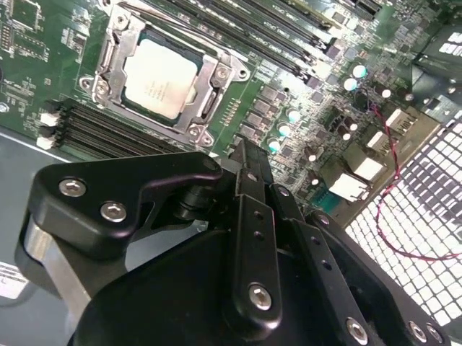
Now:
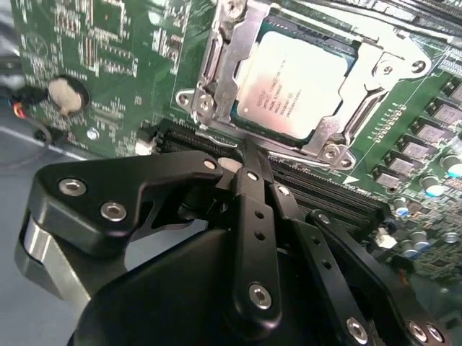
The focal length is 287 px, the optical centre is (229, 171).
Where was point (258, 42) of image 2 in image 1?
[138, 45]
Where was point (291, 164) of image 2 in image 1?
[169, 141]
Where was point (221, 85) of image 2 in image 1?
[114, 74]
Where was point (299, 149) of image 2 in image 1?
[172, 128]
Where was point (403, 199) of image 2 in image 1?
hidden
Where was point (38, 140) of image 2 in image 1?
out of view
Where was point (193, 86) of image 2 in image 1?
[93, 73]
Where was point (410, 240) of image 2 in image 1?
hidden
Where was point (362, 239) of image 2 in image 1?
hidden
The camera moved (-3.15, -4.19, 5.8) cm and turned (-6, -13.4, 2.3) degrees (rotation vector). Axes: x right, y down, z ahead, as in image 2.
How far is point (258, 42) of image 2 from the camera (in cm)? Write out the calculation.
Match in image 1: (138, 45)
Lens distortion: small
Without the rotation = (138, 45) rotated by (6, 13.4, -2.3) degrees = (200, 17)
Disparity in x = 200 - 258 = -58 px
Pixels from centre = 200 - 229 = -29 px
Depth = (focal length * move right - pixels from centre * move ahead) / disparity = (287 * (-3.15) - (-29) * 5.8) / (-58) = (-904.05 - (-168.2)) / (-58) = -735.85 / (-58) = 12.7 cm
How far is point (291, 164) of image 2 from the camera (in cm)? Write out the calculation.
Match in image 1: (169, 141)
Lens distortion: small
Without the rotation = (169, 141) rotated by (6, 13.4, -2.3) degrees = (235, 112)
Disparity in x = 235 - 291 = -56 px
Pixels from centre = 235 - 229 = 6 px
Depth = (focal length * move right - pixels from centre * move ahead) / disparity = (287 * (-3.15) - 6 * 5.8) / (-56) = (-904.05 - 34.8) / (-56) = -938.85 / (-56) = 16.8 cm
